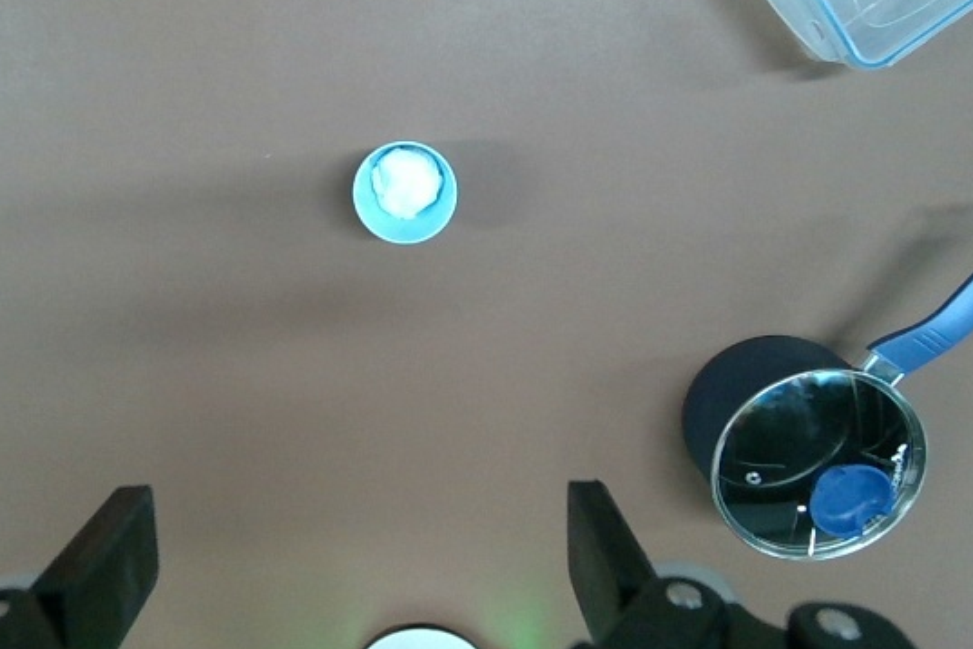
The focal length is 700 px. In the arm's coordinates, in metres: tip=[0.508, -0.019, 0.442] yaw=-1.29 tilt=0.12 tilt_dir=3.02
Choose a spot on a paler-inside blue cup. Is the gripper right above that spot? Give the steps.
Paler-inside blue cup: pixel (406, 191)
Going straight down, the gripper lands at: (415, 195)
Gap right in the image ≈ -0.007 m
Gap up in the image ≈ 0.003 m
Image right, in the arm's axes = (cos(yaw), sin(yaw)) = (cos(-1.29), sin(-1.29)) = (0.277, -0.961)
Image up, in the arm's axes = (-sin(yaw), cos(yaw)) = (0.961, 0.277)
Move = gap right × image right + gap up × image up = -0.007 × (0.277, -0.961) + 0.003 × (0.961, 0.277) = (0.001, 0.008) m
Target = tip + move = (0.508, -0.019) + (0.001, 0.008) = (0.509, -0.011) m
Length of the move = √(0.001² + 0.008²) = 0.008 m
Lined up (within 0.02 m)? 0.008 < 0.02, so yes
